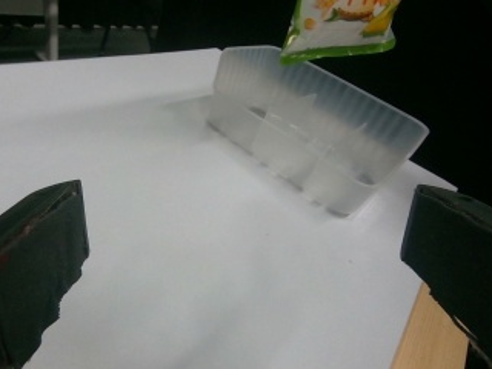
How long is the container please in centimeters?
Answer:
24.0
